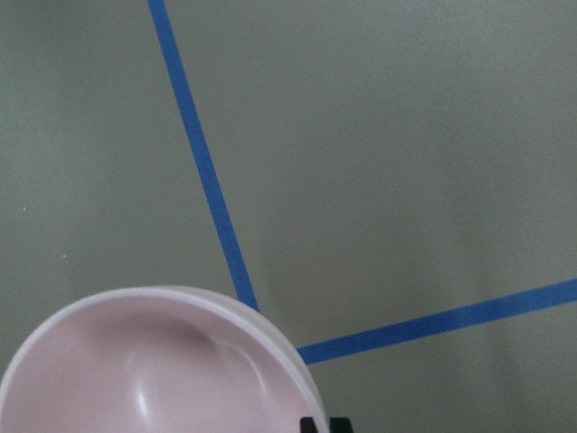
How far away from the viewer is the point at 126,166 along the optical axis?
257 mm

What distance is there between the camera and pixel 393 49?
21.7cm

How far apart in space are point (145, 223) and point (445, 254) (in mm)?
173

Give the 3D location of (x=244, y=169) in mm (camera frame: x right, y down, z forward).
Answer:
(-25, -26, 238)

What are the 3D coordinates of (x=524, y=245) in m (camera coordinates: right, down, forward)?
(0.115, 0.015, 0.202)

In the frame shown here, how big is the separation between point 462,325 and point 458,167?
79 millimetres

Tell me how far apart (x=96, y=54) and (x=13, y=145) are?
0.282ft

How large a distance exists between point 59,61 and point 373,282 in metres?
0.242

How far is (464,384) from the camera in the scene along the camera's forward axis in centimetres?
20.9

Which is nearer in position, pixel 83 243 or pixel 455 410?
pixel 455 410

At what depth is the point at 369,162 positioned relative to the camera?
0.722 ft

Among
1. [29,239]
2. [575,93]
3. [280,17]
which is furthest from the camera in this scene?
[29,239]

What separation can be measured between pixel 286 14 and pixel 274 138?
6.9 centimetres

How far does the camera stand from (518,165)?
0.202 metres

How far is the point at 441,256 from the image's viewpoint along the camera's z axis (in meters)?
0.211

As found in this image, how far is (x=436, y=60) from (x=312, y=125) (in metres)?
0.071

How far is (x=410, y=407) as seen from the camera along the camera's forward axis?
0.215 meters

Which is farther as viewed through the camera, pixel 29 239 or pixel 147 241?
pixel 29 239

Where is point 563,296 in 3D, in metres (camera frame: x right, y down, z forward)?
(0.131, 0.039, 0.198)

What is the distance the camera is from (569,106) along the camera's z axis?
0.646 ft

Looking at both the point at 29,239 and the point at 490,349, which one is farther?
the point at 29,239

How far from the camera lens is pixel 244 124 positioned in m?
0.238

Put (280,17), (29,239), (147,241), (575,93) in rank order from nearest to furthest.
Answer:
(575,93) < (280,17) < (147,241) < (29,239)
